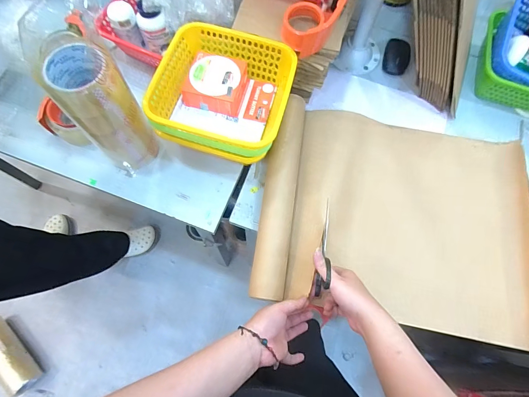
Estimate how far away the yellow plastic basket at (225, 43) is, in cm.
56.6
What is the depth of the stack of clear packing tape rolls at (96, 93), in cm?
54.1
